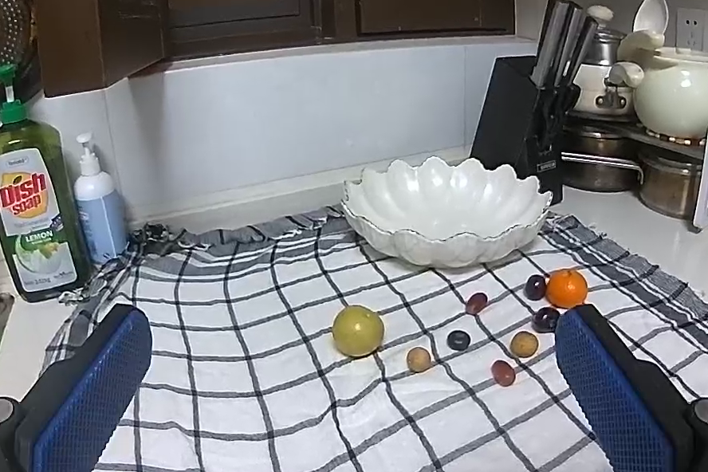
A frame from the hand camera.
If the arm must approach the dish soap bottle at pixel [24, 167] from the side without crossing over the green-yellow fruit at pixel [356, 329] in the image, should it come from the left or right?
left
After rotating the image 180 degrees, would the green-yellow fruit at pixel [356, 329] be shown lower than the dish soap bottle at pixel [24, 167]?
no
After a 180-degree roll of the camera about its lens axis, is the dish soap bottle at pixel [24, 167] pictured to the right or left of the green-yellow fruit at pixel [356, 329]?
right
